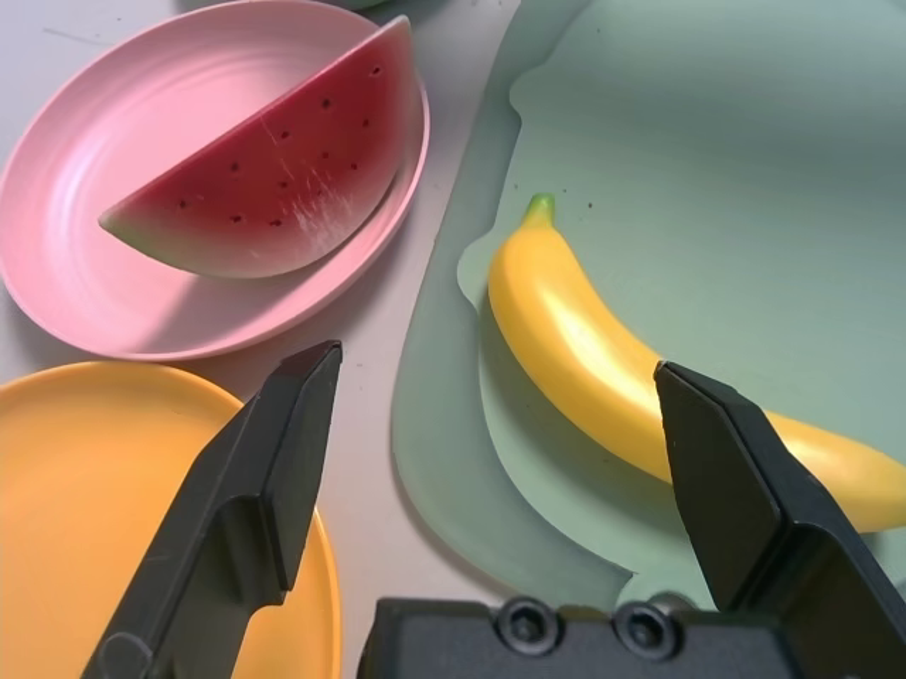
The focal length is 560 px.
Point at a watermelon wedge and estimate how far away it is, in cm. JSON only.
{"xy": [256, 205], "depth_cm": 20.3}
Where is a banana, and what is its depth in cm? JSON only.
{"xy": [574, 347], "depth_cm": 18.3}
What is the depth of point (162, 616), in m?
0.062
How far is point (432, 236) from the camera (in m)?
0.244
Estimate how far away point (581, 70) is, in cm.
26.8
